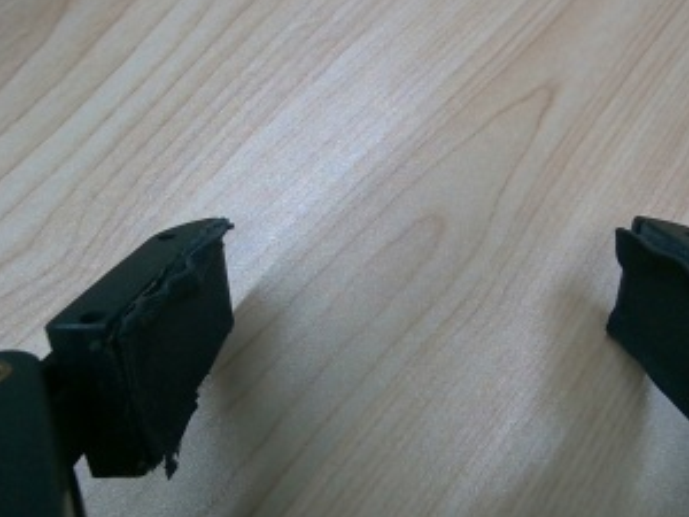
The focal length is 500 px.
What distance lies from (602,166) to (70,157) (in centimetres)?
12.6

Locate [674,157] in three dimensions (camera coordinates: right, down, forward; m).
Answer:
(0.079, -0.024, 0.112)

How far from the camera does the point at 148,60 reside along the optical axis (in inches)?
5.33

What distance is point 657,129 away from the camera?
0.12m

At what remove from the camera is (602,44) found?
0.13m

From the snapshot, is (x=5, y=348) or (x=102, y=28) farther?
(x=102, y=28)

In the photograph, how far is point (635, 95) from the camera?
0.12 metres

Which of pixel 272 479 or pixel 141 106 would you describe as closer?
pixel 272 479

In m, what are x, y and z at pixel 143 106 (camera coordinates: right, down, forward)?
(-0.050, -0.038, 0.129)

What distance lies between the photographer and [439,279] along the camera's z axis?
104 millimetres

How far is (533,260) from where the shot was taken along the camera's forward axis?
0.10 meters

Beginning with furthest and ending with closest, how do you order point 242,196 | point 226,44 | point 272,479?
point 226,44 → point 242,196 → point 272,479

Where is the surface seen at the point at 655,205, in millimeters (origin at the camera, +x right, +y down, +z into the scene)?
(71, -12, 107)

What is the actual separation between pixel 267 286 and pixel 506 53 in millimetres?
87

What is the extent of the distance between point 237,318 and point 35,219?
0.05 m

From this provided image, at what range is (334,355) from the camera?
0.10m

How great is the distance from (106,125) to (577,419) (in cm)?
12.5

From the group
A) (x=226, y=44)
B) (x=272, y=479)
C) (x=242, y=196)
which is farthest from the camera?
(x=226, y=44)

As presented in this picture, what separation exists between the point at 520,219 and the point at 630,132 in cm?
3.9

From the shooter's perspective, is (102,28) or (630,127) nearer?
(630,127)

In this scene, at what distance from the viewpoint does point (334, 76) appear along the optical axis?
129 mm

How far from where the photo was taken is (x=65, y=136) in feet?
0.41

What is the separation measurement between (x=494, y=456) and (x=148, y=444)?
0.191ft
